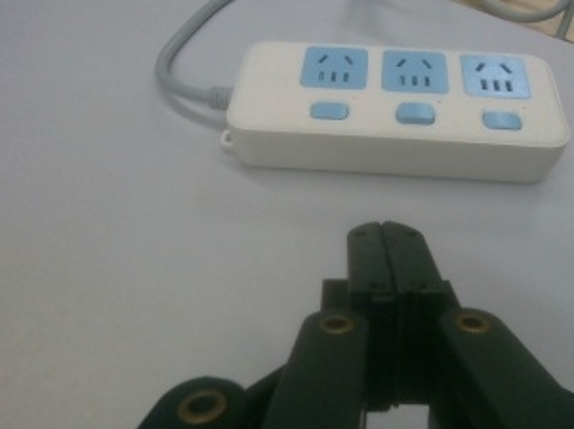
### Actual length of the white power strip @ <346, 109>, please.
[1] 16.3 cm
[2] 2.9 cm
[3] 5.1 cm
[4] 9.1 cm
[1]

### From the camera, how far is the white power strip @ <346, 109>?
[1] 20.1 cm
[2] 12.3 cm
[1]

